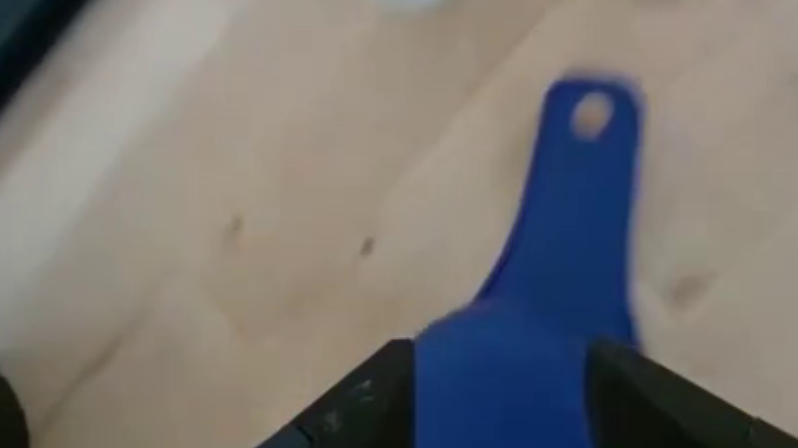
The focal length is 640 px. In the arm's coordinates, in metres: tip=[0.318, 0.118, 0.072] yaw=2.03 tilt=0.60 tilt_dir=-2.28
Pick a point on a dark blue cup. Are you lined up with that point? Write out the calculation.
Dark blue cup: pixel (520, 437)
Spot straight below the gripper: (538, 380)
Gap right in the picture: about -0.004 m
Gap up in the picture: about -0.013 m
Picture right, in the arm's axes = (cos(yaw), sin(yaw)) = (cos(2.03), sin(2.03)) = (-0.443, 0.896)
Picture up, in the arm's axes = (-sin(yaw), cos(yaw)) = (-0.896, -0.443)
Move = gap right * picture right + gap up * picture up = -0.004 * (-0.443, 0.896) + (-0.013) * (-0.896, -0.443) = (0.013, 0.002) m
Target = tip + move = (0.318, 0.118) + (0.013, 0.002) = (0.331, 0.120) m
Distance to move = sqrt(0.013^2 + 0.002^2) = 0.013 m
Lined up (within 0.02 m)? 0.013 < 0.02, so yes
